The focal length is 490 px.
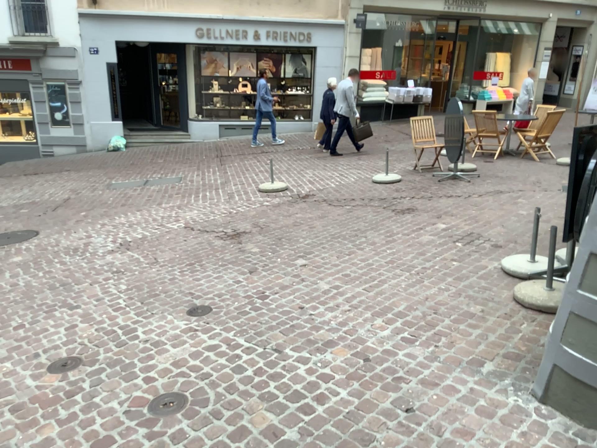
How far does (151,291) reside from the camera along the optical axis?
4023 millimetres

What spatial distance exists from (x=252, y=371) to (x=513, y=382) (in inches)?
54.4

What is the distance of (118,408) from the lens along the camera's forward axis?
2537 mm

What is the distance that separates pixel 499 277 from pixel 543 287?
461 mm

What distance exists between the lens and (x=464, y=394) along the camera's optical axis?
245 centimetres

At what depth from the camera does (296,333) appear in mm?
3178

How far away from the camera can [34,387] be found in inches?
109

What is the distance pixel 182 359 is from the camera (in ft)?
9.73

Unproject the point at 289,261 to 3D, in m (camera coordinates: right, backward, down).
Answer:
(-0.04, -4.50, 0.34)

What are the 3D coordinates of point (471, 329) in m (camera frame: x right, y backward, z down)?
(1.11, -3.11, 0.66)

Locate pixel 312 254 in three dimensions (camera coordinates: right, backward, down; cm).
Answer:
(18, -465, 28)

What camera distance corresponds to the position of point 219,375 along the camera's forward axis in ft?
9.07

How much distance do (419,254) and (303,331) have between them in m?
1.75

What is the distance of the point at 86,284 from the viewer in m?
4.30

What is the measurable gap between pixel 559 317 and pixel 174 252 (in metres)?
3.64

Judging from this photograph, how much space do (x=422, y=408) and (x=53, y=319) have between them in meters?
2.71

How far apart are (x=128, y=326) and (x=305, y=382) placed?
1.46 meters

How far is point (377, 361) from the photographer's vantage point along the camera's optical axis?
9.18 feet
